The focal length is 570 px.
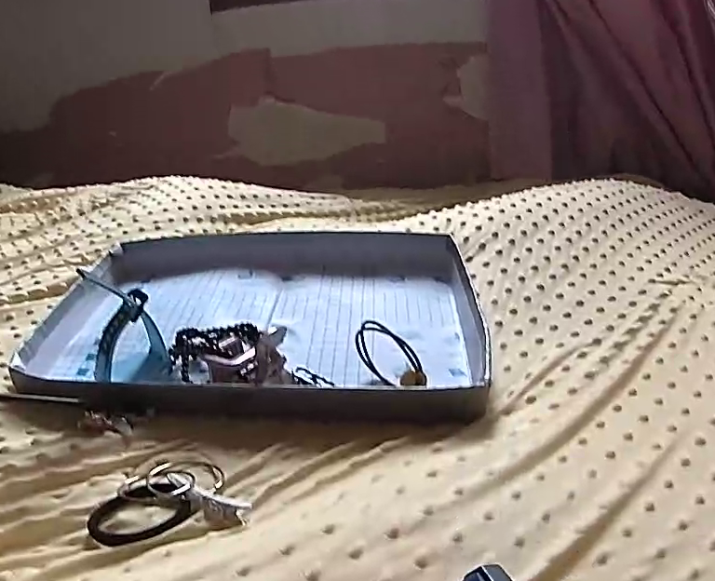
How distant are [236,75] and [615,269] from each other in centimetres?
107.7

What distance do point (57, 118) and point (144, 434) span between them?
1434 mm

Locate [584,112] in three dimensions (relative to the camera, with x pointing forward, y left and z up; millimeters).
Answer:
(1130, -500, 395)

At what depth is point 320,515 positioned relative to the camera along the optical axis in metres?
0.27

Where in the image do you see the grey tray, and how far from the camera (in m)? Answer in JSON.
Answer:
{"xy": [256, 403], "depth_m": 0.361}

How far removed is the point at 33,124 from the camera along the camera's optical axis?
57.22 inches

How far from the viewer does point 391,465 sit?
315 mm

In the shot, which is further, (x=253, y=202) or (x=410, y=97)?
(x=410, y=97)

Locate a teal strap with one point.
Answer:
(126,341)

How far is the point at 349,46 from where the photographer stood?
4.084 feet

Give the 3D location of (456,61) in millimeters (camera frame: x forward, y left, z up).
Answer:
(1207, -242, 513)

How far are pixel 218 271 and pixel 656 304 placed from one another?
0.42m

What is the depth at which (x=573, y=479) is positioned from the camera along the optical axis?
287mm

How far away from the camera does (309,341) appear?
458 millimetres

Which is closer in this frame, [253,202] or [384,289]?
[384,289]

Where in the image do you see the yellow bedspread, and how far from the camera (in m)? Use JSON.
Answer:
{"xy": [600, 504], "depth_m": 0.263}

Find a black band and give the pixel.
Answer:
(135,524)

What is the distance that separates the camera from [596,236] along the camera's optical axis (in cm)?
57.8

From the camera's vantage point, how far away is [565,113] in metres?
1.14

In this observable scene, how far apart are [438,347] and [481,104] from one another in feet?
3.04

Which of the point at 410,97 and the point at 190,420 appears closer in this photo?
the point at 190,420
